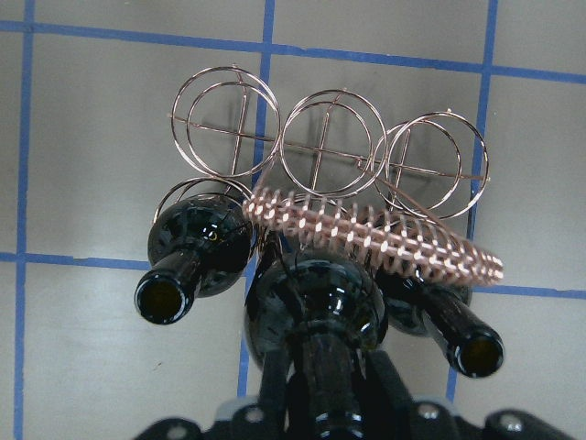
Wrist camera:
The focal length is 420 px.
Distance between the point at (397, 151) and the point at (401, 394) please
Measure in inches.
About 14.3 inches, straight-line.
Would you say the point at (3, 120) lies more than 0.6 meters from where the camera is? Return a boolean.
false
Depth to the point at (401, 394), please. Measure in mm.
About 120 millimeters from the camera.
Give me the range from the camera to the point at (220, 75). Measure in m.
It's about 0.440 meters away.
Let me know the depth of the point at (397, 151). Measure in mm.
Close to 454 millimeters.
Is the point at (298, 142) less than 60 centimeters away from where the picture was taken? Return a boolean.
true
